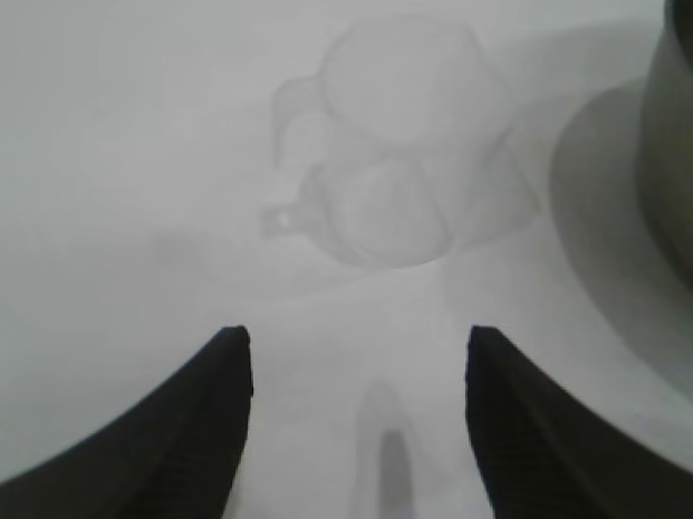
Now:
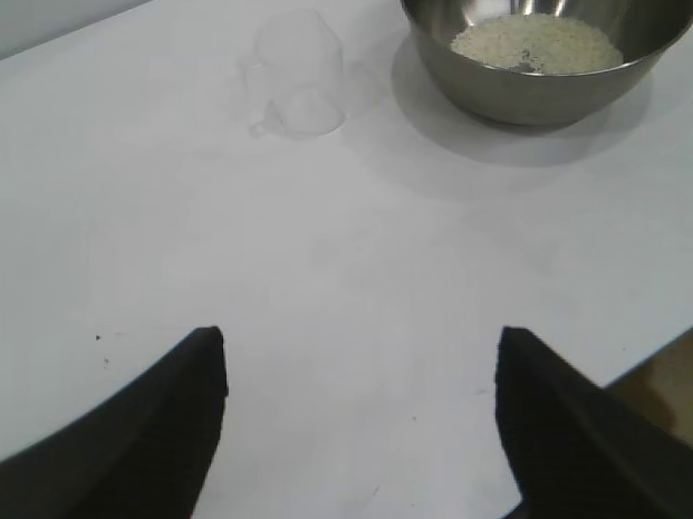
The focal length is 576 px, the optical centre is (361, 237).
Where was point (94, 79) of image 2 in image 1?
[21, 52]
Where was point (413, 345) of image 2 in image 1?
out of view
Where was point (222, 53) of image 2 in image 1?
[254, 61]
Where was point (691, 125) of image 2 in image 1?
out of view
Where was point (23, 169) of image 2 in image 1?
out of view
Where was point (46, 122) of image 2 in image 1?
out of view
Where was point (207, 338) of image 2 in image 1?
on the gripper
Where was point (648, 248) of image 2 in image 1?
out of view
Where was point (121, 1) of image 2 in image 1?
out of view
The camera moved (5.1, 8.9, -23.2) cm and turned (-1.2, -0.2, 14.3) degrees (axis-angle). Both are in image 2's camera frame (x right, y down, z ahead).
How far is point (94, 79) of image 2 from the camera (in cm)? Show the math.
Same point in image 1: (21, 52)
Lens distortion: small
Without the rotation = (21, 52) rotated by (1.2, 0.2, -14.3) degrees = (-15, 129)
Parallax in x = -15 - 94 = -109 px
Pixels from centre = -15 - 361 = -376 px
Depth = (focal length * move right - pixels from centre * move ahead) / parallax = (576 * 5.1 - (-376) * (-23.2)) / (-109) = (2937.6 - 8723.2) / (-109) = -5785.6 / (-109) = 53.1 cm
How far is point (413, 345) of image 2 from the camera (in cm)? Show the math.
Same point in image 1: out of view, so can't triangulate
Depth ≈ 36.1 cm
